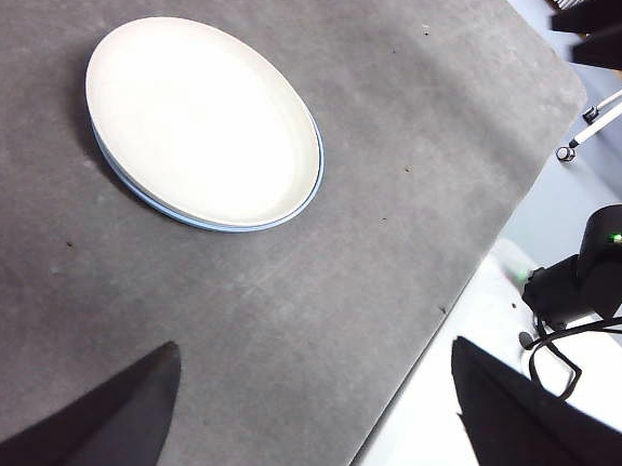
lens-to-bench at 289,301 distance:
0.405 metres.
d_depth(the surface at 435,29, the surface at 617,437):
0.635 metres.
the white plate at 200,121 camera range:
0.442 metres.
